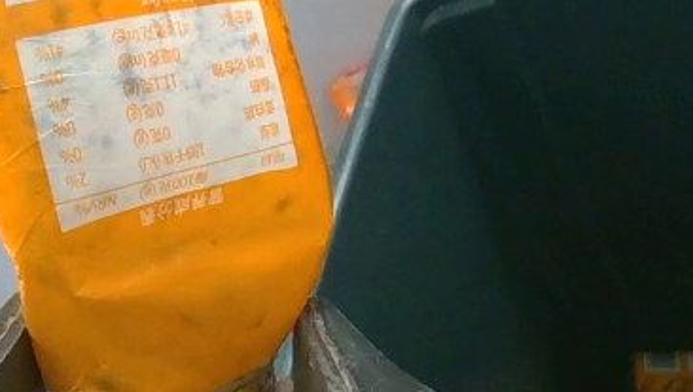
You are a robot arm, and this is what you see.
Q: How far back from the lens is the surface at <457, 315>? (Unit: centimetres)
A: 41.0 cm
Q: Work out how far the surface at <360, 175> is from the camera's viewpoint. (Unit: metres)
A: 0.353 m
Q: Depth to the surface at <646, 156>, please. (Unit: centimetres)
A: 46.1 cm
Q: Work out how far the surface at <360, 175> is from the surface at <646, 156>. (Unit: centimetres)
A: 18.5 cm
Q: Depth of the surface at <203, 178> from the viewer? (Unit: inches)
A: 4.6 in
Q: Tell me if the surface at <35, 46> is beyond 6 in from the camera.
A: no
